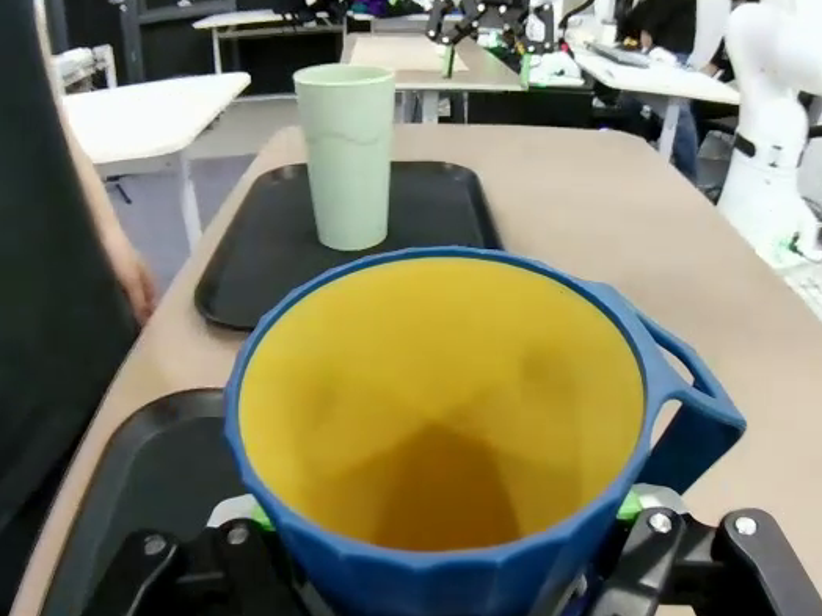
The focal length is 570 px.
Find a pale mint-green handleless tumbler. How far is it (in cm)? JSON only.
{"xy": [345, 101], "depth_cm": 44.0}
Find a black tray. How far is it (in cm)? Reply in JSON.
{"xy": [269, 253], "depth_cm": 51.4}
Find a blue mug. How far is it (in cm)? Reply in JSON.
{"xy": [443, 409], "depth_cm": 14.7}
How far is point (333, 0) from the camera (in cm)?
380.2
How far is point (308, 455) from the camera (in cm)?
12.3
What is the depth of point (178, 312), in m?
0.44
